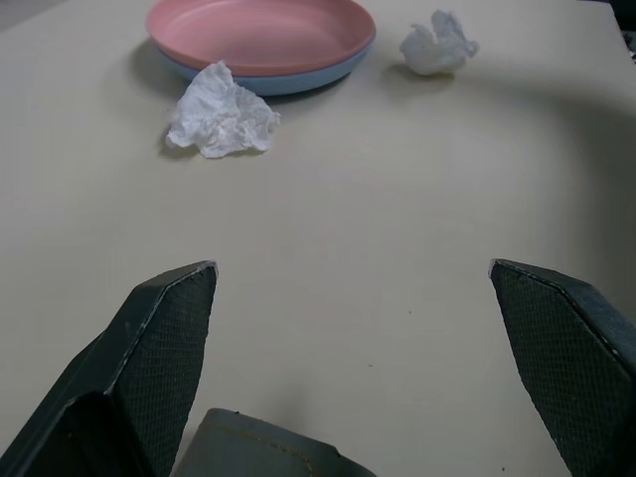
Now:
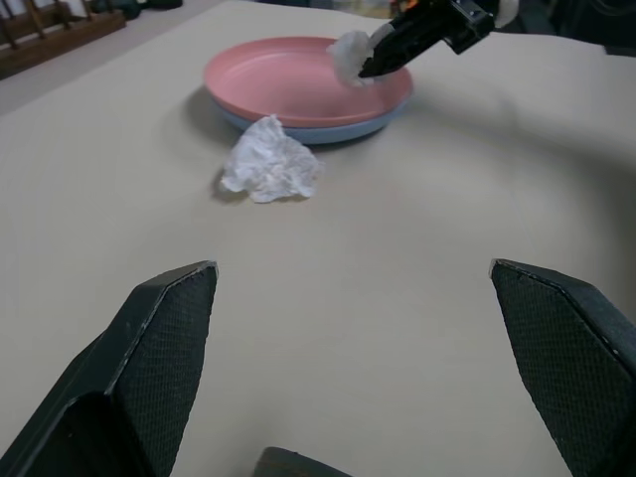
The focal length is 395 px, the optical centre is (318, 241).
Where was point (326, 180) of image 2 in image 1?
[283, 133]
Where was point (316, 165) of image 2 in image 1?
[271, 116]
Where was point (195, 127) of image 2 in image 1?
[140, 81]
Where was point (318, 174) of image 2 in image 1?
[274, 126]
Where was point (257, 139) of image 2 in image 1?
[206, 89]
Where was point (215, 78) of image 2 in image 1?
[160, 25]
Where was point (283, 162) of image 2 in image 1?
[237, 115]
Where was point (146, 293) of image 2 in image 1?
on the gripper
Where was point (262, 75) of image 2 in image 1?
[214, 23]
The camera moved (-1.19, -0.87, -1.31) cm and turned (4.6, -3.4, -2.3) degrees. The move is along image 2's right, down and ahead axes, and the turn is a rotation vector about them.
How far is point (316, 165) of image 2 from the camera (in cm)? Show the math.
Same point in image 1: (271, 116)
Lens distortion: small
With the camera's turn undone = (271, 116) rotated by (-4.6, 3.4, 2.3) degrees = (300, 149)
Parallax in x = 300 − 316 = -16 px
Pixels from centre = 300 − 318 = -18 px
Depth = (focal length × move right − pixels from centre × move ahead) ÷ parallax = (395 × (-1.19) − (-18) × (-1.31)) ÷ (-16) = (-470.05 − 23.58) ÷ (-16) = -493.63 ÷ (-16) = 30.9 cm
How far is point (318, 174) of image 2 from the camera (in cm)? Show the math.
Same point in image 1: (274, 126)
Lens distortion: small
With the camera's turn undone = (274, 126) rotated by (-4.6, 3.4, 2.3) degrees = (302, 159)
Parallax in x = 302 − 318 = -16 px
Pixels from centre = 302 − 318 = -16 px
Depth = (focal length × move right − pixels from centre × move ahead) ÷ parallax = (395 × (-1.19) − (-16) × (-1.31)) ÷ (-16) = (-470.05 − 20.96) ÷ (-16) = -491.01 ÷ (-16) = 30.7 cm
